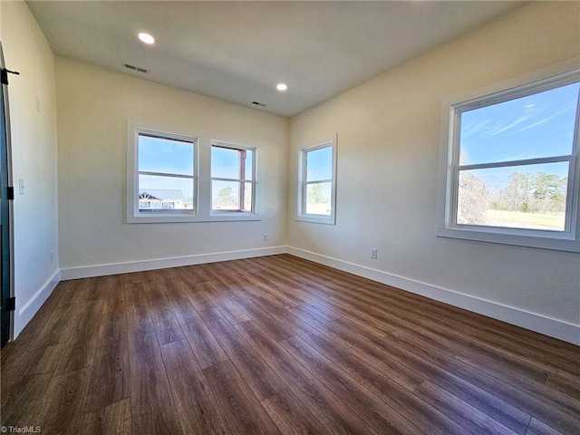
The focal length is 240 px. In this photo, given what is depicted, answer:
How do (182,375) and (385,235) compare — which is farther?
(385,235)

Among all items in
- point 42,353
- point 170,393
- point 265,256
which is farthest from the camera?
point 265,256

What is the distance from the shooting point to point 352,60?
3023 mm

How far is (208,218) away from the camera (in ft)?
14.1

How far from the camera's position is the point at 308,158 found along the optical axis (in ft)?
16.1

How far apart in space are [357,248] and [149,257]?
3.26m

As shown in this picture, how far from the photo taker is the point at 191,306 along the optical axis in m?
2.53

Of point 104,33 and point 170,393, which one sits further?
point 104,33

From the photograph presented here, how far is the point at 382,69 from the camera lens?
3.23 metres

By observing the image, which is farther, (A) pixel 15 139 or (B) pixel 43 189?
(B) pixel 43 189

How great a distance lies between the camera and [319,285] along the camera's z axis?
324 cm

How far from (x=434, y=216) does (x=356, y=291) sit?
130 cm

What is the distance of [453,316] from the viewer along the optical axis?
94.5 inches

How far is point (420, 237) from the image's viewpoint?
296 centimetres

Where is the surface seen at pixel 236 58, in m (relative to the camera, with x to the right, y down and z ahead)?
(-0.68, -1.99, 3.03)

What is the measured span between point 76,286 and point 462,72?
5101mm

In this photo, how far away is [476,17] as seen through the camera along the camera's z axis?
2301mm

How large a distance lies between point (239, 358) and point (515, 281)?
2555 mm

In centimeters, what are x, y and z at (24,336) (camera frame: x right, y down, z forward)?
(-210, 94, 191)

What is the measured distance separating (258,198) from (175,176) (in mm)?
1572

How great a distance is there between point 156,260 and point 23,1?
312 cm

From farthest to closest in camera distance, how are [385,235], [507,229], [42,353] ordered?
[385,235] > [507,229] > [42,353]

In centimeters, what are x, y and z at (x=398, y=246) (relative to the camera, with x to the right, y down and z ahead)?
(143, 38, 320)
